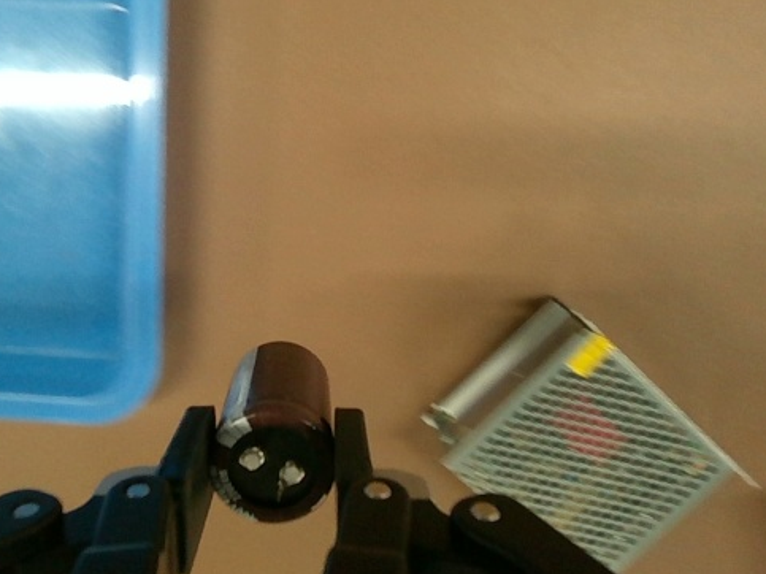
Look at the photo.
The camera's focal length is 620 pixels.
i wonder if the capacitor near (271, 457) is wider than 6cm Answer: no
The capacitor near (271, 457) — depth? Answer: 0.146m
